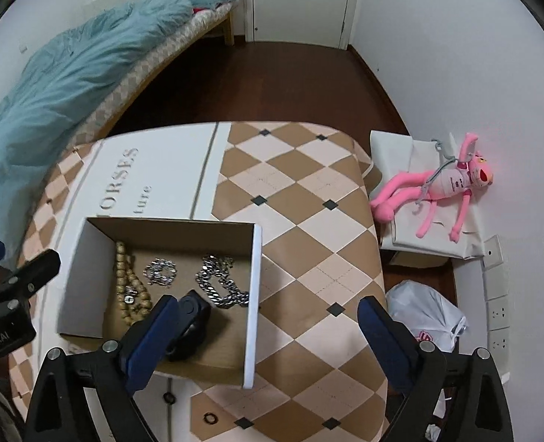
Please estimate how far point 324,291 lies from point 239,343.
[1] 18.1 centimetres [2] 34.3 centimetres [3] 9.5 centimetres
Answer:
3
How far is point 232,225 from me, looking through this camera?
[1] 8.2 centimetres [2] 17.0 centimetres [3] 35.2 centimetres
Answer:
2
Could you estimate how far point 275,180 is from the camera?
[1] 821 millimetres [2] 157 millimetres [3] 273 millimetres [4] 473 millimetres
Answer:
3
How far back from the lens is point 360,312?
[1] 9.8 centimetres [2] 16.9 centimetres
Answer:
1
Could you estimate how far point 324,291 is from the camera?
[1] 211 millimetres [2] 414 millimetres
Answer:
1
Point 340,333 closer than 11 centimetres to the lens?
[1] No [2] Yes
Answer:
1
